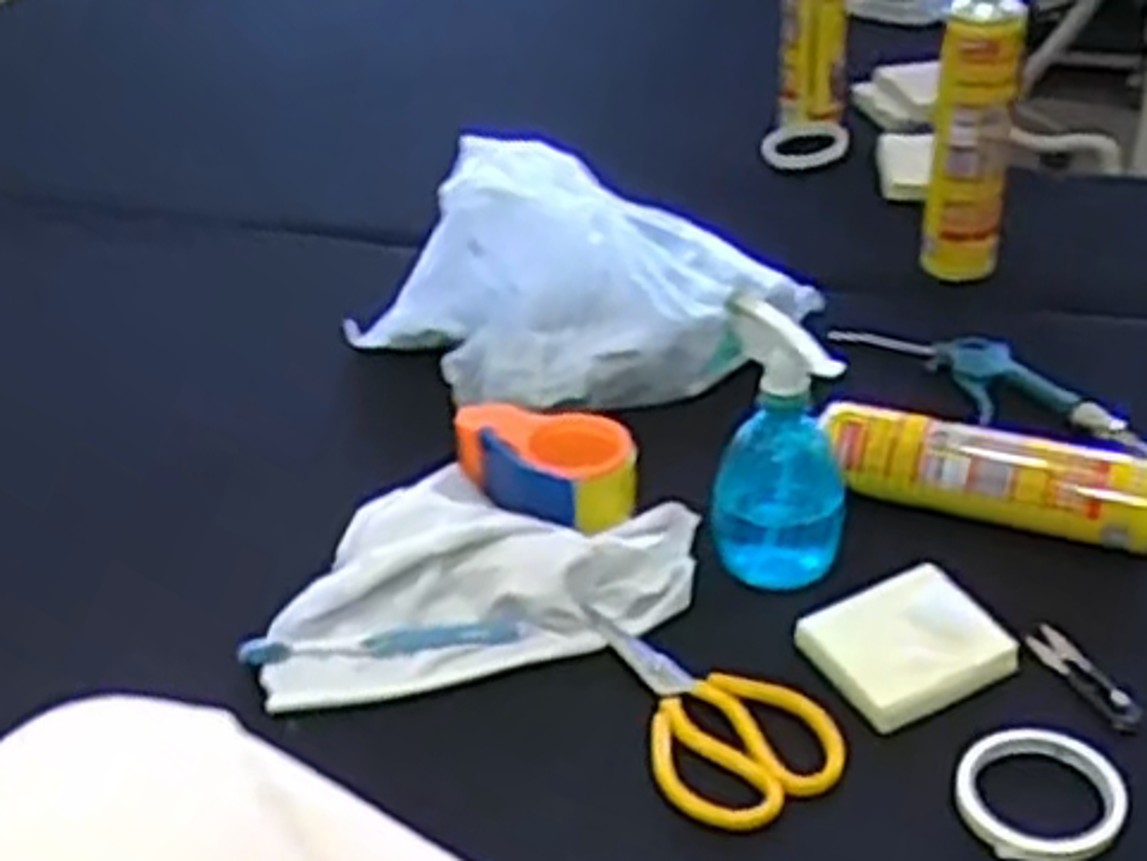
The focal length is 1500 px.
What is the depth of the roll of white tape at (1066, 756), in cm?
87.0
